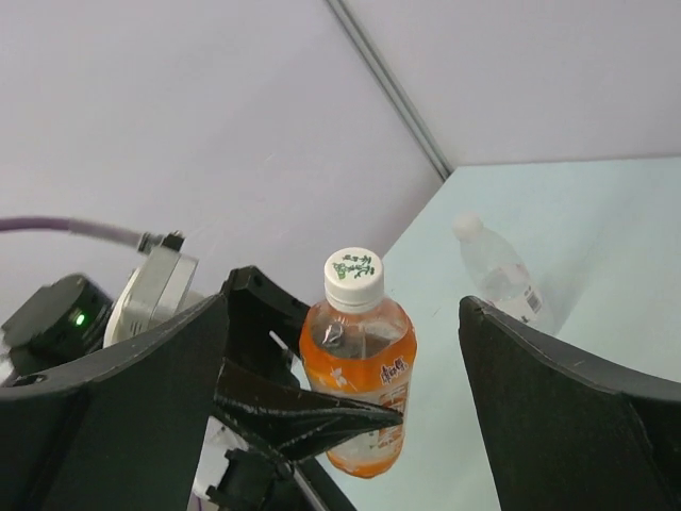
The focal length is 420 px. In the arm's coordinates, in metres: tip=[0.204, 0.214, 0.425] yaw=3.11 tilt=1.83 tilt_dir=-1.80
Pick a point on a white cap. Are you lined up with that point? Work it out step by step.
White cap: at (353, 272)
Where the gripper would land if it went straight down: below the picture
Offset right in the picture ≈ -0.007 m
Offset up in the picture ≈ 0.049 m
Picture right, in the arm's axes = (cos(yaw), sin(yaw)) = (cos(3.11), sin(3.11)) = (-1.000, 0.032)
Picture up, in the arm's axes = (-sin(yaw), cos(yaw)) = (-0.032, -1.000)
Move = offset right * picture right + offset up * picture up = -0.007 * (-1.000, 0.032) + 0.049 * (-0.032, -1.000) = (0.005, -0.049) m
Goal = tip + move = (0.204, 0.214) + (0.005, -0.049) = (0.209, 0.165) m
Distance to move = sqrt(0.005^2 + (-0.049)^2) = 0.049 m
Lined up (within 0.02 m)? 0.049 >= 0.02, so no
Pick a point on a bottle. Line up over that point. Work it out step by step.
Bottle: at (495, 266)
Where the gripper would land if it went straight down: below the picture
Offset right in the picture ≈ 0.035 m
Offset up in the picture ≈ 0.292 m
Picture right, in the arm's axes = (cos(yaw), sin(yaw)) = (cos(3.11), sin(3.11)) = (-1.000, 0.032)
Picture up, in the arm's axes = (-sin(yaw), cos(yaw)) = (-0.032, -1.000)
Move = offset right * picture right + offset up * picture up = 0.035 * (-1.000, 0.032) + 0.292 * (-0.032, -1.000) = (-0.044, -0.291) m
Goal = tip + move = (0.204, 0.214) + (-0.044, -0.291) = (0.160, -0.077) m
Distance to move = sqrt((-0.044)^2 + (-0.291)^2) = 0.294 m
Lined up to begin with (within 0.02 m)? 0.294 >= 0.02, so no
